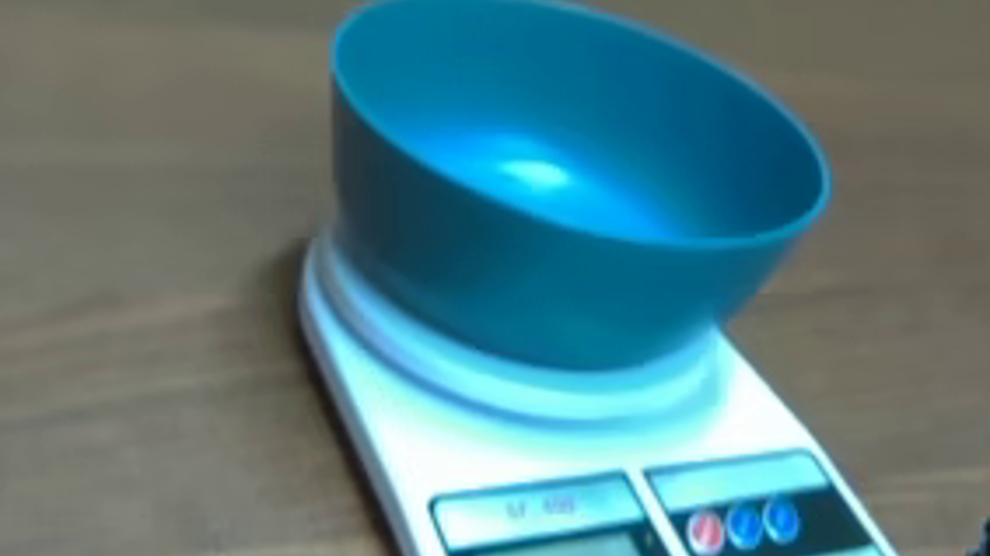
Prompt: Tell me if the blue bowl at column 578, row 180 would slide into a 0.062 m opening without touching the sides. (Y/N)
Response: N.

